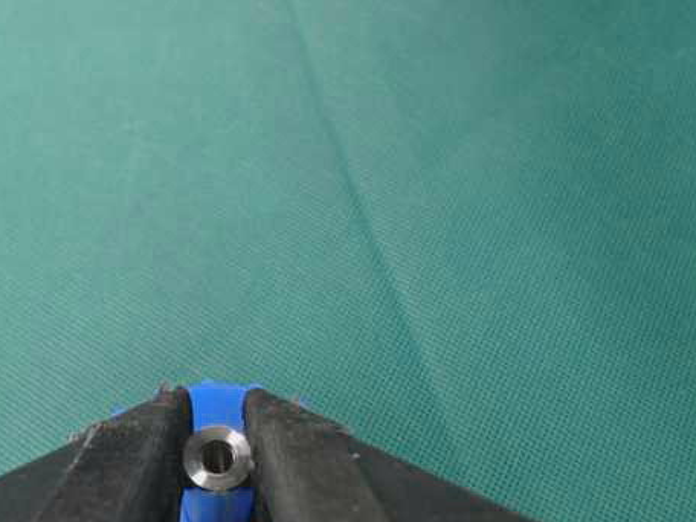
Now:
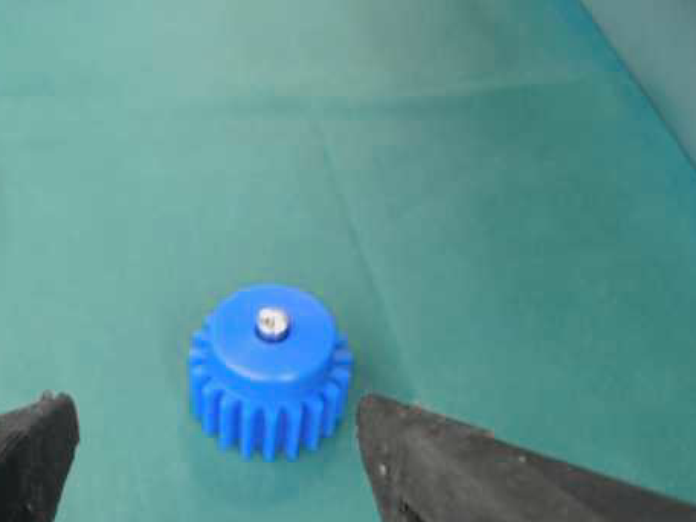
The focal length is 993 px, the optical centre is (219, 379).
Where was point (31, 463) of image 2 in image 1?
on the gripper
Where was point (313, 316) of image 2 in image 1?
hidden
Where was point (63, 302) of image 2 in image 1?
out of view
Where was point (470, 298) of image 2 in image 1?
[576, 329]
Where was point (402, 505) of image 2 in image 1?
on the gripper
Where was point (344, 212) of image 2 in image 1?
[337, 159]
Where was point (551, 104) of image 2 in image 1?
out of view
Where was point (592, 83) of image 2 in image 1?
out of view
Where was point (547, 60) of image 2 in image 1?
out of view
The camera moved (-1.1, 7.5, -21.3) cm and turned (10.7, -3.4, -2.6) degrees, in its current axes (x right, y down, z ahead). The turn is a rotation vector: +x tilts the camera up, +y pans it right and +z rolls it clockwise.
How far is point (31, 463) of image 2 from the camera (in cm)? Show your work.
Same point in image 1: it moves with the camera, so can't triangulate
Estimated depth ~ 13.1 cm
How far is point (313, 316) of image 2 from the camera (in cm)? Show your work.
Same point in image 1: hidden, so can't triangulate
Estimated depth ~ 38.8 cm
